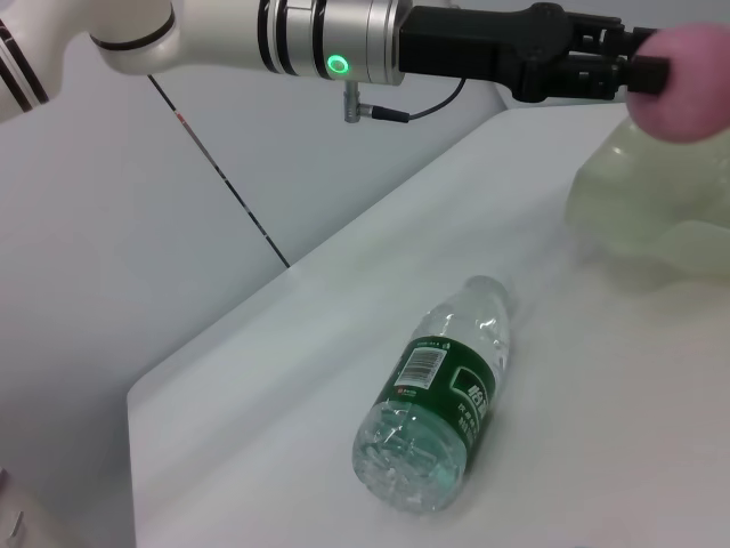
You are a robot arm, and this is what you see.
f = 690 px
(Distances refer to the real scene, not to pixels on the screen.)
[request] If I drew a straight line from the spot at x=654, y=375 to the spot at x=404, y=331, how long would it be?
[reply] 8.9 inches
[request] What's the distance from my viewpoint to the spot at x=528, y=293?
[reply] 19.6 inches
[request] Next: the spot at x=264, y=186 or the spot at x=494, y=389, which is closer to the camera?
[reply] the spot at x=494, y=389
